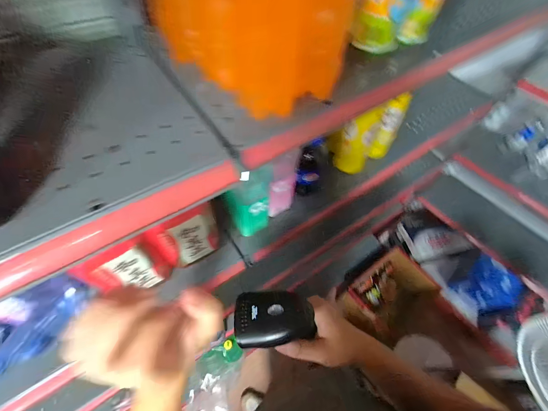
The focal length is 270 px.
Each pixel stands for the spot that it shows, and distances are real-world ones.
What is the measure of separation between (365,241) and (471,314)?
0.693m

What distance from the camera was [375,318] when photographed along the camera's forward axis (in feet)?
4.504

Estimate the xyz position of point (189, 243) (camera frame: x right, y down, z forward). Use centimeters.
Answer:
(-12.8, 5.8, 40.4)

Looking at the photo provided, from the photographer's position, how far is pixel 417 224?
1.433 meters

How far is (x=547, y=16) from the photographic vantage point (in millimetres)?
861

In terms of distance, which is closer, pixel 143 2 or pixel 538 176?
pixel 143 2

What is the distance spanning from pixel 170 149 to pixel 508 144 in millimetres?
1469

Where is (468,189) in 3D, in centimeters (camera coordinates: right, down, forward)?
(112.4, -9.1, 153.1)

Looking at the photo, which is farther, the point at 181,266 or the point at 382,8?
the point at 181,266

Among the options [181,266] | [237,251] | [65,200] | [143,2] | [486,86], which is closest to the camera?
[65,200]

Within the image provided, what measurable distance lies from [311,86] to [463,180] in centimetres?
162.6

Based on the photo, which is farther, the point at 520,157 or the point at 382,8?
the point at 520,157

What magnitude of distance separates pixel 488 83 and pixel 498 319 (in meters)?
1.101

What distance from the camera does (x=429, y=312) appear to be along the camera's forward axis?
156.2cm

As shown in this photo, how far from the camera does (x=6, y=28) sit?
0.360 m

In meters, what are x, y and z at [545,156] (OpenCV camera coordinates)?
(1.075, -0.193, 1.051)

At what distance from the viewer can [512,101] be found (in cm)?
110.6

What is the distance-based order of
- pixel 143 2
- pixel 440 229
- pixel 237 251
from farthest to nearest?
1. pixel 440 229
2. pixel 237 251
3. pixel 143 2

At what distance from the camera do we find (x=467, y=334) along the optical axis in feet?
4.746

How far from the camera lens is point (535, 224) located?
4.213 feet

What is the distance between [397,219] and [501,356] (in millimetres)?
826

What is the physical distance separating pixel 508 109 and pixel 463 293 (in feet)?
3.034

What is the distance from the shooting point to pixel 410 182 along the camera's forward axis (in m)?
1.258
